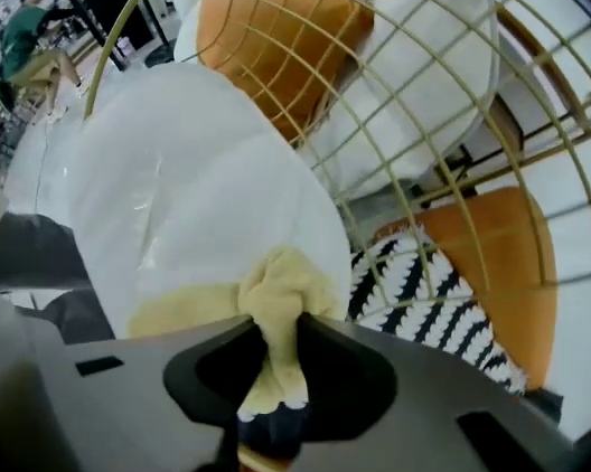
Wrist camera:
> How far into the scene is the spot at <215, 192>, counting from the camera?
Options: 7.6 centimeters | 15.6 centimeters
15.6 centimeters
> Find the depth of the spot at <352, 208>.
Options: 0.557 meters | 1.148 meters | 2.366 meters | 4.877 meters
0.557 meters
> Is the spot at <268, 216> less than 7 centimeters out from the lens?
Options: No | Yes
No
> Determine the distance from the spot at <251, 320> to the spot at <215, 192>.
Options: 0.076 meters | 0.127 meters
0.127 meters
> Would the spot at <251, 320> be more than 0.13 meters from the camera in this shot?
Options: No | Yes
No
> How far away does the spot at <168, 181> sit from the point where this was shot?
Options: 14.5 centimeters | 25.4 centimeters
14.5 centimeters
